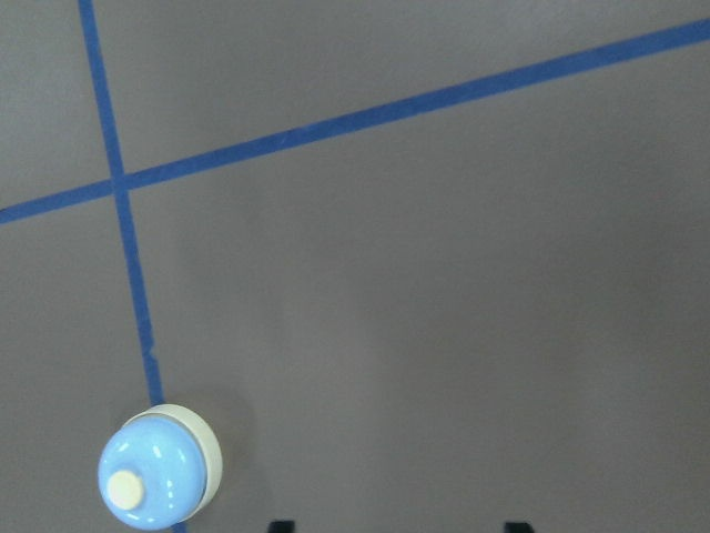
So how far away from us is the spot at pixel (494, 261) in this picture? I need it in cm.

25.3 centimeters

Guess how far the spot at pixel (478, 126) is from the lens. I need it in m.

0.254 meters

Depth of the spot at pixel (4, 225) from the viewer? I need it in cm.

32.9 centimeters

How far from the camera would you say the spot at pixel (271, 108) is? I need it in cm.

28.1 centimeters

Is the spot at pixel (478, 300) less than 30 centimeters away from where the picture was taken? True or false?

true

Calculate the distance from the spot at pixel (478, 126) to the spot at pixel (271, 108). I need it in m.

0.112 meters

